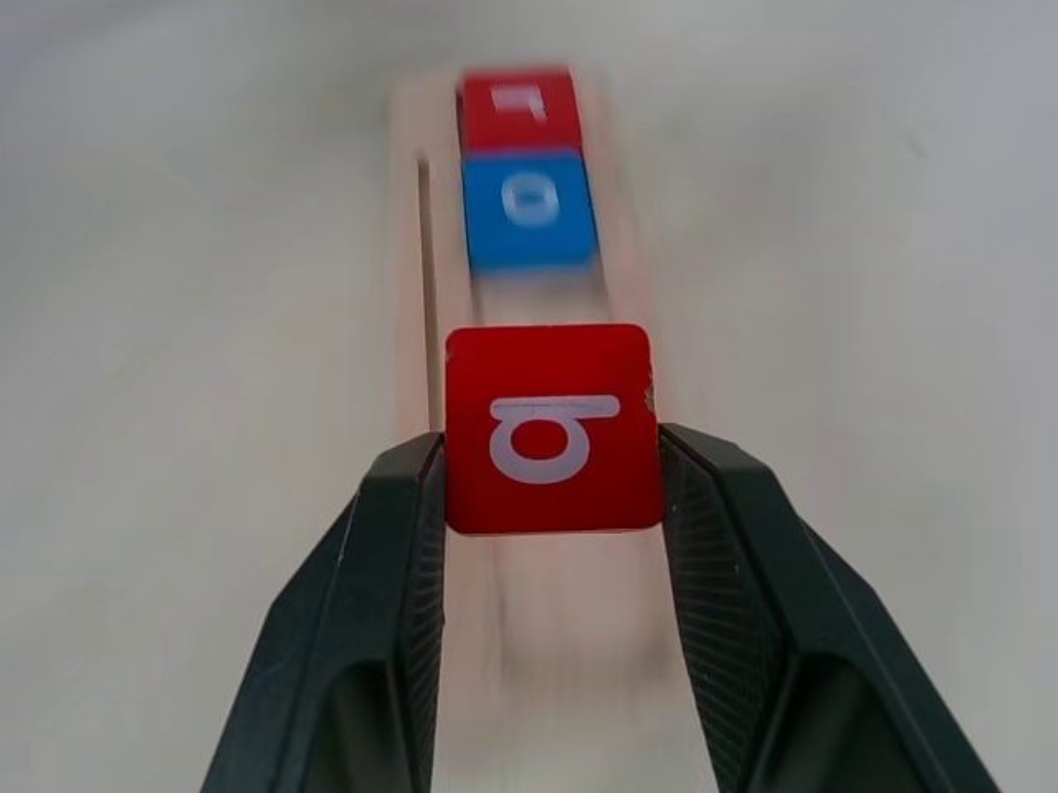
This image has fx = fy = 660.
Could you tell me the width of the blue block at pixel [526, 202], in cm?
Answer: 3.0 cm
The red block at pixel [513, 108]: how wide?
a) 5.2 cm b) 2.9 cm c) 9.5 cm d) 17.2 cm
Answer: b) 2.9 cm
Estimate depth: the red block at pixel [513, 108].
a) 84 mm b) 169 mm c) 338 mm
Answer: b) 169 mm
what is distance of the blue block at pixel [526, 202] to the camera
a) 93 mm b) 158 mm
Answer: b) 158 mm
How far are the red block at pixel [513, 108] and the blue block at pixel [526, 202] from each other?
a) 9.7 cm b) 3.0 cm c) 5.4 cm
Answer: b) 3.0 cm
